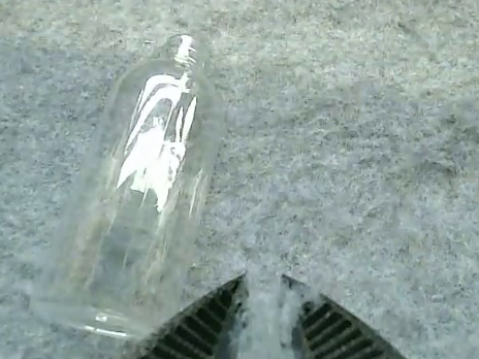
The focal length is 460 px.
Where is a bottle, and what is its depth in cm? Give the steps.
Location: (121, 261)
Endpoints: (85, 164), (201, 208)
Size in the image = √((201 − 85)² + (208 − 164)²) = 124 px
Physical size ≈ 4.9 cm
Distance = focal length × physical size ÷ size in the image = 460 × 4.9 ÷ 124 = 18.2 cm
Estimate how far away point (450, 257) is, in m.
0.178
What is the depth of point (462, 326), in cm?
16.8
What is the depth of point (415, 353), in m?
0.163
